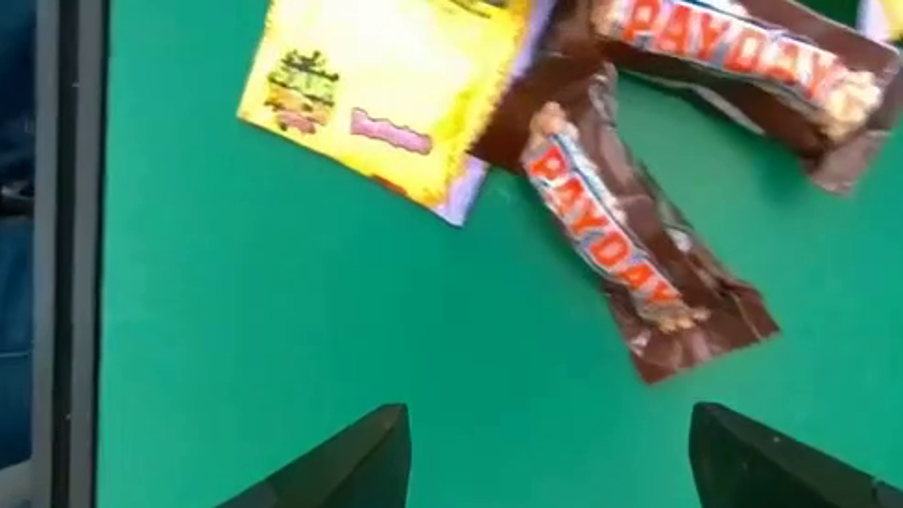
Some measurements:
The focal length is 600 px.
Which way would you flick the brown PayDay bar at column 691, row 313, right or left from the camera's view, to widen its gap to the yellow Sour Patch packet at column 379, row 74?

Right

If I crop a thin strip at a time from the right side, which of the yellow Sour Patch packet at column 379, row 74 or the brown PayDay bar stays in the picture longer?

The yellow Sour Patch packet

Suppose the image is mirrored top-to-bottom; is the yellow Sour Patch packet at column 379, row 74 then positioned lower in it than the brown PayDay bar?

Yes

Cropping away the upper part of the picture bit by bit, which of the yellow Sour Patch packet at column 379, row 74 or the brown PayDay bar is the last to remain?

The brown PayDay bar

